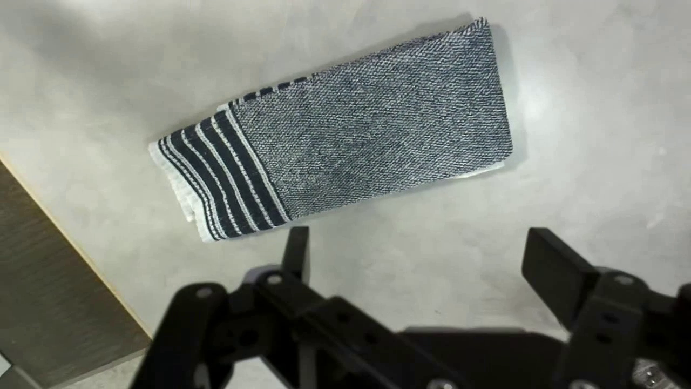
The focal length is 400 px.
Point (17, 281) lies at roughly 156 centimeters from the camera.
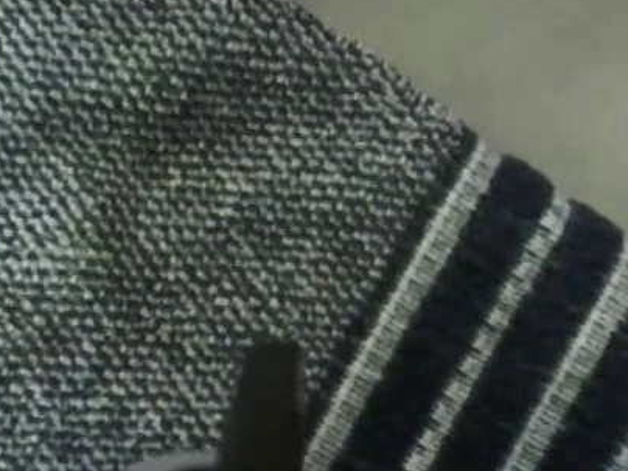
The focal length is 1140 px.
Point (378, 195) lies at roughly 25 centimeters from the camera.
